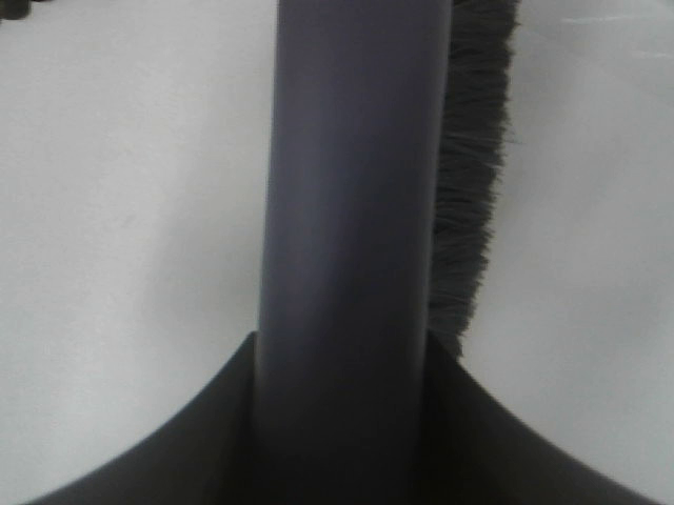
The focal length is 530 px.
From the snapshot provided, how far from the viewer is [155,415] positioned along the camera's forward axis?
18.0cm

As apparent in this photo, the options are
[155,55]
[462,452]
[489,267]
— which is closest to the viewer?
[462,452]

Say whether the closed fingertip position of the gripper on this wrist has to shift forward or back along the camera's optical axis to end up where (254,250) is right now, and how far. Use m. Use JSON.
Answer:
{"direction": "forward", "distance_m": 0.050}

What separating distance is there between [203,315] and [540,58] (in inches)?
5.29

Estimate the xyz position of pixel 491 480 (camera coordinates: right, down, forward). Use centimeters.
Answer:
(1.9, 3.0, 6.5)

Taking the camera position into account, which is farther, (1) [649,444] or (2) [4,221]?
(1) [649,444]

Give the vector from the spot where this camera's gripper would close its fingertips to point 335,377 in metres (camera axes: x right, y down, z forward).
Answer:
(0.000, -0.008, -0.033)

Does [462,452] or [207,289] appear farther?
[207,289]

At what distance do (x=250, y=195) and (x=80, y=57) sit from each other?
6.2cm

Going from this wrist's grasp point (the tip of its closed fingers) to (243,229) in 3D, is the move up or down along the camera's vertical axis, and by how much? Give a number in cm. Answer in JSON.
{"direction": "up", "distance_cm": 3.3}

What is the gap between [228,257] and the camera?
0.557 ft

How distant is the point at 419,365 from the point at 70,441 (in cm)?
14.3

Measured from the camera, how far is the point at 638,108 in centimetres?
17.0

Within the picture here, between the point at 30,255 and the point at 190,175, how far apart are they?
5.6 cm

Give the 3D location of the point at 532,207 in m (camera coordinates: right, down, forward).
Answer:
(0.064, -0.009, 0.174)

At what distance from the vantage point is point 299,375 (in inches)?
3.48

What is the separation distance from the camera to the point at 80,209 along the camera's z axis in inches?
6.46

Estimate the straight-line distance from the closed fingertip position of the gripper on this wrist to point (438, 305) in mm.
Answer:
64

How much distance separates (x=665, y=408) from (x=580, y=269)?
0.06 m

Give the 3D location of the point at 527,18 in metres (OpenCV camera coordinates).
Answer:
(0.058, -0.066, 0.162)

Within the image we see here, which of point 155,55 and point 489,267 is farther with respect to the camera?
point 489,267

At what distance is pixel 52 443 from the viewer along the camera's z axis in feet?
0.59

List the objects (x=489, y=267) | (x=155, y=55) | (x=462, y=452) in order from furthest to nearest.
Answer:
(x=489, y=267) → (x=155, y=55) → (x=462, y=452)

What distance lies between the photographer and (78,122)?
0.16 meters

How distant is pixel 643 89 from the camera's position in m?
0.17

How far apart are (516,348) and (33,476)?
0.566 ft

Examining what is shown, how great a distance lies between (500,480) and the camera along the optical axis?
6.5 centimetres
